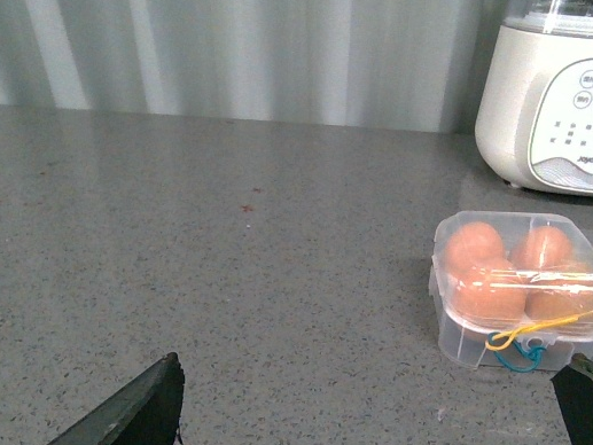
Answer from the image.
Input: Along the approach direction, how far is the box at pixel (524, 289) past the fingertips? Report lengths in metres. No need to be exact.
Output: 0.14 m
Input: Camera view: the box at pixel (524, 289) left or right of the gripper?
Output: Right
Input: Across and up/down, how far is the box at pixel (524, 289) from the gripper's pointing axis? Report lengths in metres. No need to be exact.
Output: Right by 0.10 m / down by 0.07 m
